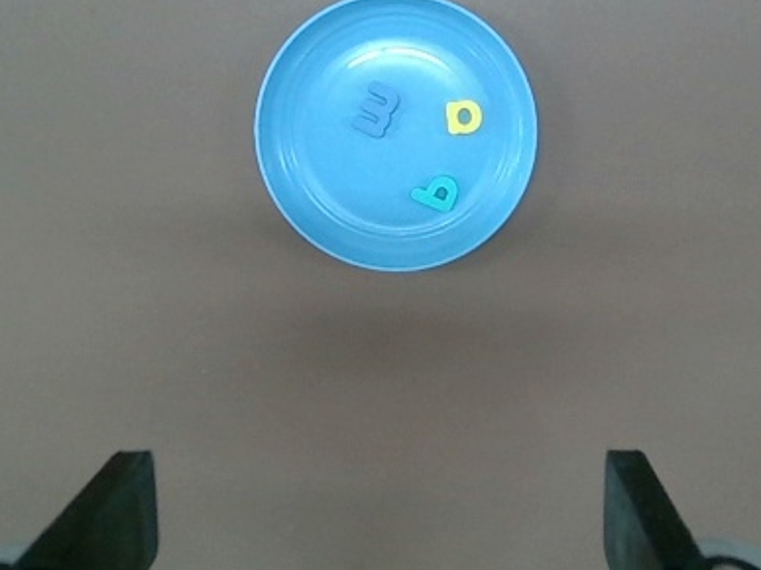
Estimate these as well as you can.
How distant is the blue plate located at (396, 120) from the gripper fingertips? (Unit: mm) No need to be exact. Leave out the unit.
401
